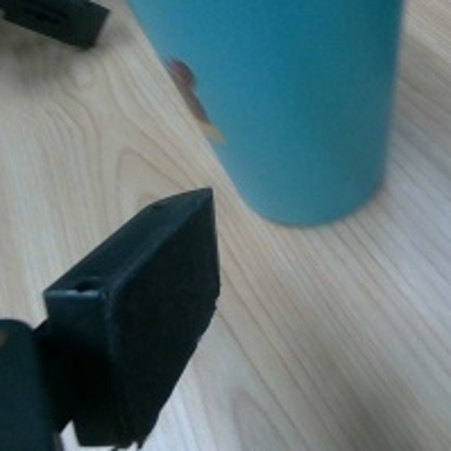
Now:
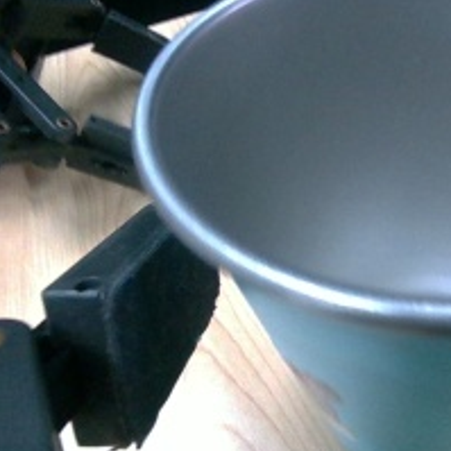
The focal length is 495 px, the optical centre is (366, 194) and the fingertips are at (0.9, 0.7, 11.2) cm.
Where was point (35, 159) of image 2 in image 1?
out of view
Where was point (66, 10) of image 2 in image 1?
out of view
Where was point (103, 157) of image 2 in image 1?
[36, 8]
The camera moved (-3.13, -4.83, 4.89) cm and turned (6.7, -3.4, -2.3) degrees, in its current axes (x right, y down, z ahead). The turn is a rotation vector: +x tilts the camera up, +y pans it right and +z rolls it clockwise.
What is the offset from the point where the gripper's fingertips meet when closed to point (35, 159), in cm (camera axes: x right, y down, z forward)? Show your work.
Same point in image 1: out of view, so can't triangulate
Depth by eye ≈ 17.5 cm
Right of the camera = (x - centre x) * depth / focal length = (35 - 366) * 17.5 / 495 = -11.7 cm
Down from the camera = (y - centre y) * depth / focal length = (159 - 194) * 17.5 / 495 = -1.2 cm
From the fingertips = (right, down, depth) - fingertips = (-11.7, -1.2, 17.5) - (0.9, 0.7, 11.2) = (-12.6, -1.9, 6.3) cm
Between the fingers? no
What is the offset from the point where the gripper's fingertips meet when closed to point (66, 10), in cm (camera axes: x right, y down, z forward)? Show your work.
Same point in image 1: out of view, so can't triangulate
Depth by eye ≈ 23.2 cm
Right of the camera ≈ -14.2 cm
Down from the camera ≈ -8.7 cm
From the fingertips = (right, down, depth) - fingertips = (-14.2, -8.7, 23.2) - (0.9, 0.7, 11.2) = (-15.1, -9.4, 12.0) cm
Between the fingers? no
